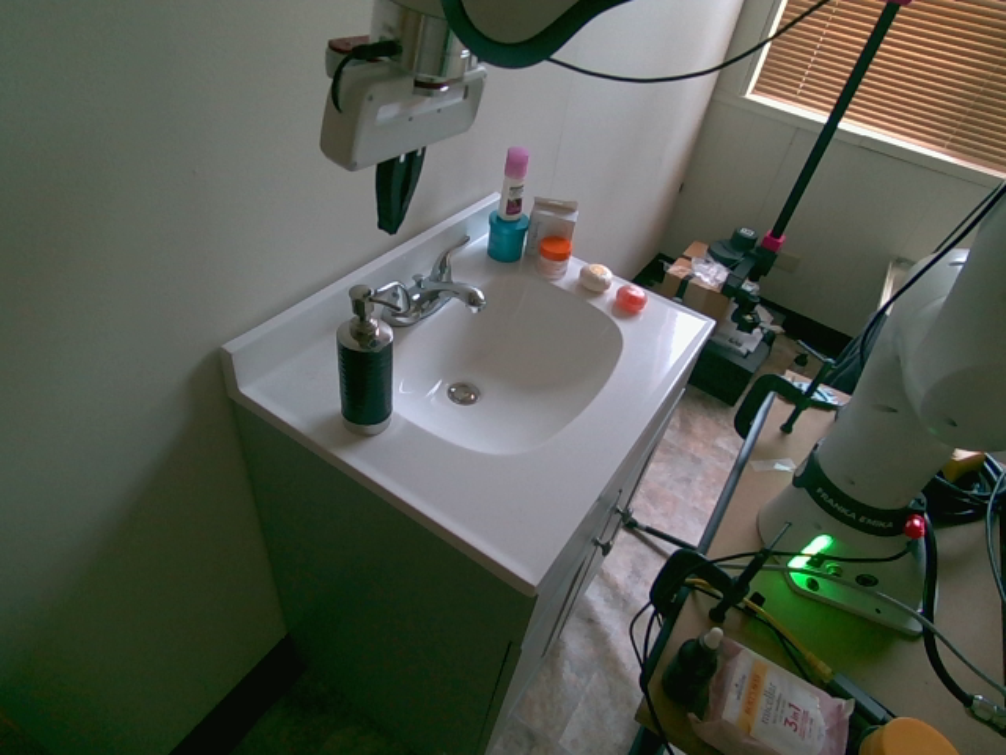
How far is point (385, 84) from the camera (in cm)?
50.9
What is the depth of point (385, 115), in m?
0.534
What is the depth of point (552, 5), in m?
0.399
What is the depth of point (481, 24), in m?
0.413
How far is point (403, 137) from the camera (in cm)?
56.8
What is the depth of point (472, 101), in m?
0.630
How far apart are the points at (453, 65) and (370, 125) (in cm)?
8.9
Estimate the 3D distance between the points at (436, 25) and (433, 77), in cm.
4.0
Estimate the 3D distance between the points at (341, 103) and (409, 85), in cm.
6.5
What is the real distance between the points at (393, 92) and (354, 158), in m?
0.064
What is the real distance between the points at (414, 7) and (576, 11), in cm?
17.1
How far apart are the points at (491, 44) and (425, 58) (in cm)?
11.8
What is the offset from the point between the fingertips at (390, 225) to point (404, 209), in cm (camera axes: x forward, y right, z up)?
-1.4, 1.8, 1.3
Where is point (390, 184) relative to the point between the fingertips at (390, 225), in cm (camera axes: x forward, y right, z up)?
-4.7, 0.9, 2.9
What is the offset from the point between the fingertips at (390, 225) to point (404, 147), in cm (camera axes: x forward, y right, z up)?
-8.8, 2.9, 5.2
